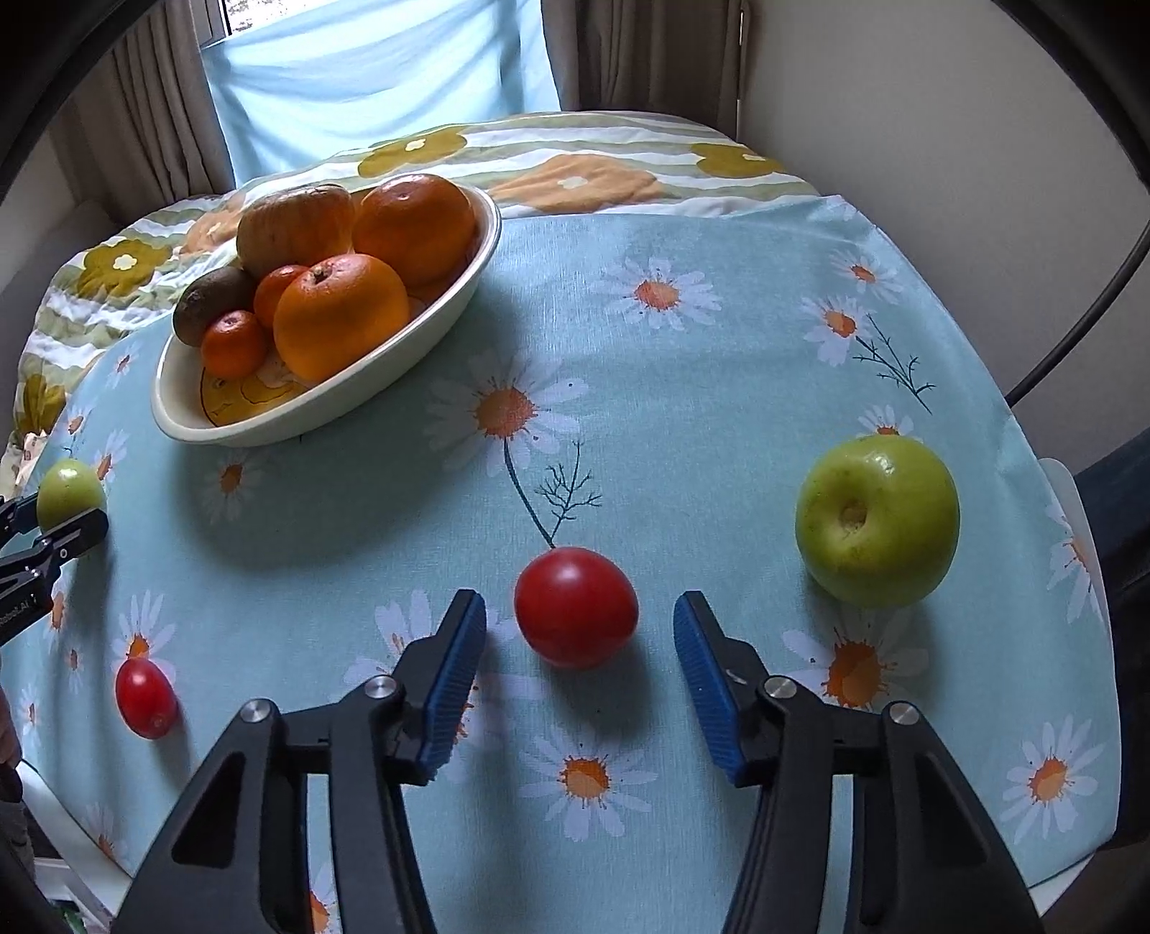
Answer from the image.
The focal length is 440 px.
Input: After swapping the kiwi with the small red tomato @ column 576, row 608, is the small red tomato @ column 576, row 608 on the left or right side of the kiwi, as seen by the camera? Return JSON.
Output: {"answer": "left"}
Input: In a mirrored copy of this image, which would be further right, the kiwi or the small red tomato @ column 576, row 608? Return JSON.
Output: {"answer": "the kiwi"}
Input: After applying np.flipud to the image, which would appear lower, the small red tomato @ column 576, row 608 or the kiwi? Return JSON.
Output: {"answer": "the kiwi"}
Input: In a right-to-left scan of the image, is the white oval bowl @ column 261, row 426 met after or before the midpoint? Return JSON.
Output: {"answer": "after"}
